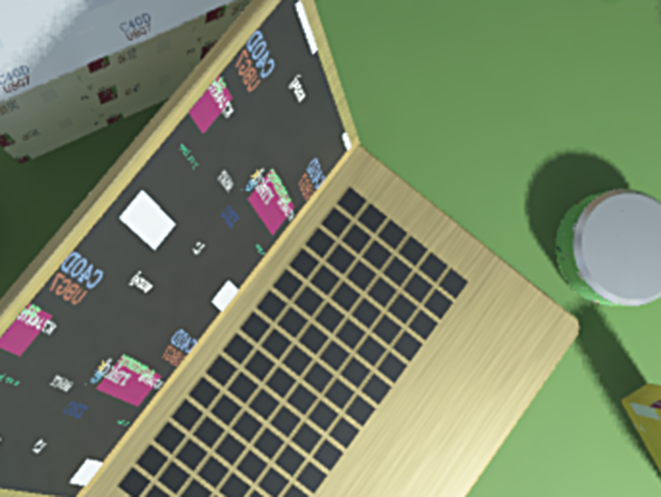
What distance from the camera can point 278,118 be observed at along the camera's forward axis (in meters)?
0.460

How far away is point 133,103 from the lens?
1.727 feet

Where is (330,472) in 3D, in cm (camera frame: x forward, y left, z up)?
(55.5, 0.1, -15.6)

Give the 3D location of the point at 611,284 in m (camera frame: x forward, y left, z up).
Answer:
(0.583, -0.200, -0.025)

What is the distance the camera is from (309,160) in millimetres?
523

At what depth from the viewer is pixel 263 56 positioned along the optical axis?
0.411m

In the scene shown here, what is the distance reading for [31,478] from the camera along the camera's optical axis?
452 mm

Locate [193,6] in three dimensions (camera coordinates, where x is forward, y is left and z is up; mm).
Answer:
(421, 75, 133)

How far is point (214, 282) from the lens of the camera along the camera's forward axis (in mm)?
506

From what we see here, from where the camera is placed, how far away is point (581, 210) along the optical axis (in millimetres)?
590

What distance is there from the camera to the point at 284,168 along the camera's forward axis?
0.500 m

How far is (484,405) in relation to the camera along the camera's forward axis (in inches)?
22.89
